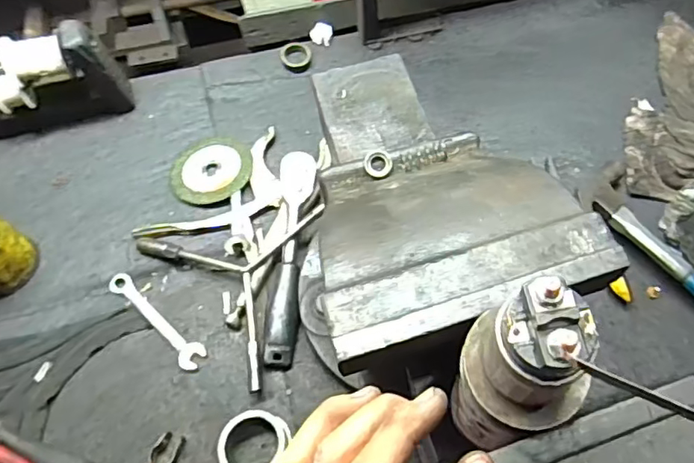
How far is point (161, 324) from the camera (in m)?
0.60
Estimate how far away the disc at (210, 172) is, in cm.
69.1
